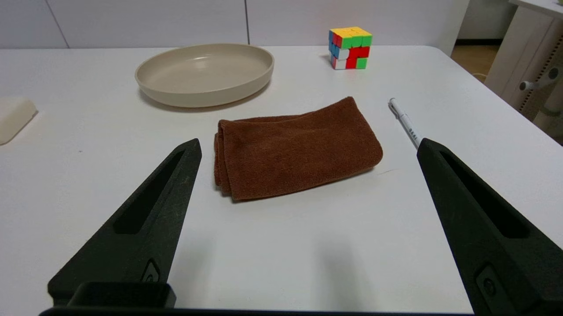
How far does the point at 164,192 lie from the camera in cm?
9.2

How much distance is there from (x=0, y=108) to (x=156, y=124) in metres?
0.187

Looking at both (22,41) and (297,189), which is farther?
(22,41)

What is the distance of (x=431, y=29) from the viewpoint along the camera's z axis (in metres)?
0.575

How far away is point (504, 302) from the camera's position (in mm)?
73

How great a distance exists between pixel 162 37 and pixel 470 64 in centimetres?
238.2

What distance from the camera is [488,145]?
1.065ft

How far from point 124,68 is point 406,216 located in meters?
0.507

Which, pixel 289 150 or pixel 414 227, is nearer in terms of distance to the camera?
pixel 414 227

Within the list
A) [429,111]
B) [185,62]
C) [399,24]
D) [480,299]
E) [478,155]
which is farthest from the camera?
[399,24]

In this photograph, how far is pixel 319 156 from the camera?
26.5cm

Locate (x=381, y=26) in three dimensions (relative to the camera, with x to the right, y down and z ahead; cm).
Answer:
(19.6, -27.2, 57.1)

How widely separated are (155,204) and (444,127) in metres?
0.360

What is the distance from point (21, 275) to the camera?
20.2cm

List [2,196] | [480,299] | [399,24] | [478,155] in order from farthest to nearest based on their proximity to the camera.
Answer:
[399,24] > [478,155] > [2,196] > [480,299]

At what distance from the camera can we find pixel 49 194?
26.3 centimetres

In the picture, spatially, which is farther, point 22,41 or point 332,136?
point 22,41

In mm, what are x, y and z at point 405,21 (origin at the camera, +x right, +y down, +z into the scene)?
(242, -279, 566)

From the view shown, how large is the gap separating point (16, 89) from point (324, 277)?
0.529 metres

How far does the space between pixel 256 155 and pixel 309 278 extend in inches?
4.57

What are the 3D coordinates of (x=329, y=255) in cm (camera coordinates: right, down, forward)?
(3.5, 7.0, 21.5)

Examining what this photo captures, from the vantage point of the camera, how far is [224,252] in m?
0.216

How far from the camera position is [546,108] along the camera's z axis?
95.6cm
